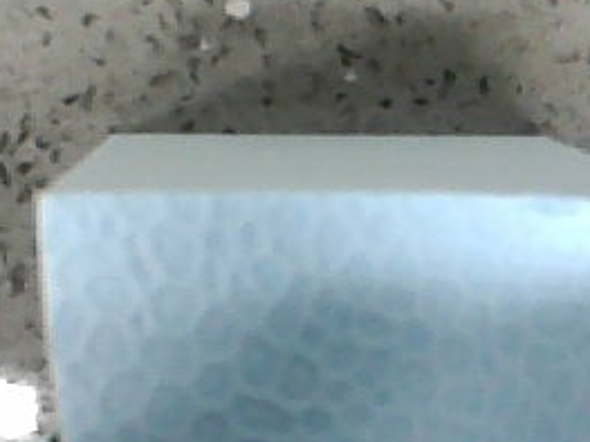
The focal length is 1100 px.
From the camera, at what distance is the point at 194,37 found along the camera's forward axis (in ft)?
0.487

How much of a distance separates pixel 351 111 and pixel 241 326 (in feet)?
0.212

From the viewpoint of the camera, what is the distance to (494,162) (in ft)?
0.386

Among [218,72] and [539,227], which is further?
[218,72]

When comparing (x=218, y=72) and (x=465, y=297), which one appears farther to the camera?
(x=218, y=72)

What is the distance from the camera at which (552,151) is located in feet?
0.442

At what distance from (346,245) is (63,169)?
2.71 inches

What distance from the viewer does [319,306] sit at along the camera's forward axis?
0.304 ft

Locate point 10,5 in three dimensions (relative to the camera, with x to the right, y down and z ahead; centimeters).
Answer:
(-3.7, -2.8, 14.7)

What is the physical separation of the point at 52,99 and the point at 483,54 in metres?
0.058

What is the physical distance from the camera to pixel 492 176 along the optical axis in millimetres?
104

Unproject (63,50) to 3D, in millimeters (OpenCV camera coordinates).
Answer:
(-30, -22, 148)

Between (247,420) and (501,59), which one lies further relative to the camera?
(501,59)

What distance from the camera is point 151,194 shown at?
90 millimetres

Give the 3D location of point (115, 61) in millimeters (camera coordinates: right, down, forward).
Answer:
(-24, -21, 148)

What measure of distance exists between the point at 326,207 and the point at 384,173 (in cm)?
1.3

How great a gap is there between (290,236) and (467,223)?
0.049ft

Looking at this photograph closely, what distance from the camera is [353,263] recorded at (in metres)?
0.092

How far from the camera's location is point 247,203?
0.298ft

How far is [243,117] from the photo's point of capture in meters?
0.151
